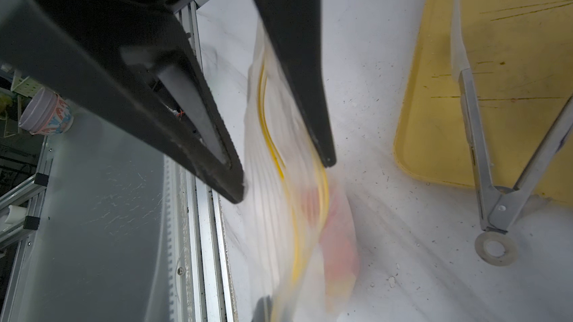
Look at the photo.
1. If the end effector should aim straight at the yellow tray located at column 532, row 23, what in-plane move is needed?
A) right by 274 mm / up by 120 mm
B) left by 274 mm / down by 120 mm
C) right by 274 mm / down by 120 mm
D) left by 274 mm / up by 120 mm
A
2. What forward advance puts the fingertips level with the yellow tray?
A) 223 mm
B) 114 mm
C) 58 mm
A
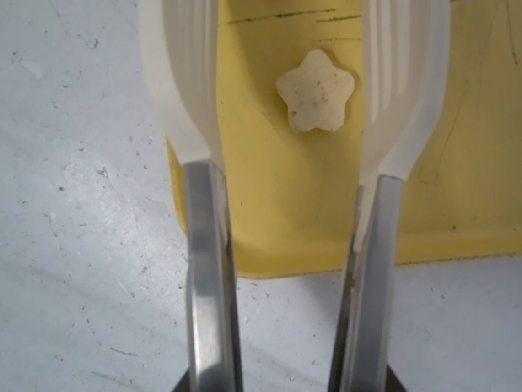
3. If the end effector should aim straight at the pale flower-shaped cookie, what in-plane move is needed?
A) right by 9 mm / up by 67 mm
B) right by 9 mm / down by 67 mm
A
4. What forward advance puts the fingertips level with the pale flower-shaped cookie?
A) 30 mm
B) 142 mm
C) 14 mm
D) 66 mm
D
